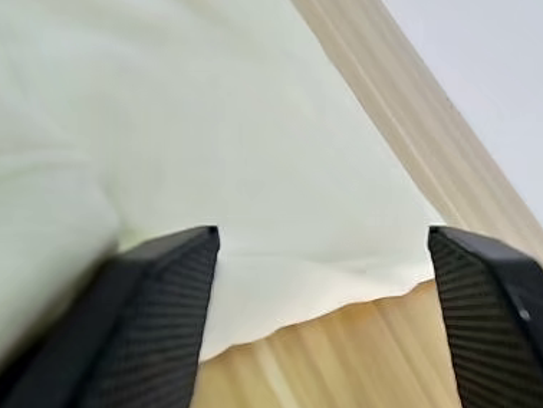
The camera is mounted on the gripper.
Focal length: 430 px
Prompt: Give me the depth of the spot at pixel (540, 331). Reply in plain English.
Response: The distance from the camera to the spot at pixel (540, 331) is 6.1 centimeters.

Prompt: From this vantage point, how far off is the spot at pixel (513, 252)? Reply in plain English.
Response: The distance from the camera to the spot at pixel (513, 252) comes out to 7.6 centimeters.

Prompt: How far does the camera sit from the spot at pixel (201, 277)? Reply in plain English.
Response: In this image, the depth of the spot at pixel (201, 277) is roughly 8.7 centimeters.

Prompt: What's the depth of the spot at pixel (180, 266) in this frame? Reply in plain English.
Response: Measured from the camera, the spot at pixel (180, 266) is 7.8 centimeters away.

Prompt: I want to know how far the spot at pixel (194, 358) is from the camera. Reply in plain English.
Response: The range from the camera to the spot at pixel (194, 358) is 8.6 centimeters.

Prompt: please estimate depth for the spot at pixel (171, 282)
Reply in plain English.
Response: The distance between the lens and the spot at pixel (171, 282) is 7.4 centimeters.

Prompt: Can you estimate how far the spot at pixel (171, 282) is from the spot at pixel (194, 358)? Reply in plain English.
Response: The 3D distance between the spot at pixel (194, 358) and the spot at pixel (171, 282) comes to 2.1 centimeters.

